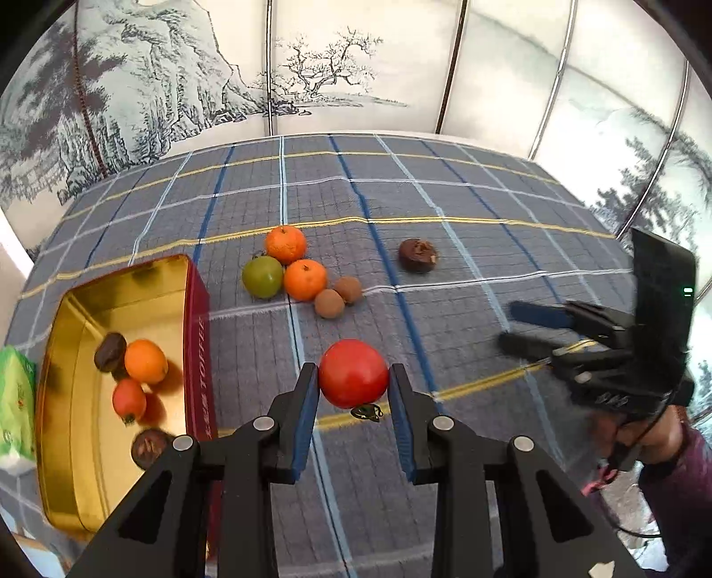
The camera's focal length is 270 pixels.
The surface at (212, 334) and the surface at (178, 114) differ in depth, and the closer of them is the surface at (212, 334).
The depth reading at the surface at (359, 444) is 17.6 cm.
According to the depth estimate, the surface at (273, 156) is 43.5 cm from the camera.
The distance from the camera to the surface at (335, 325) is 23.4 cm.
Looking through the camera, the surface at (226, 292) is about 24.6 cm away.
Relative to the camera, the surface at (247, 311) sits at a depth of 23.5 cm.
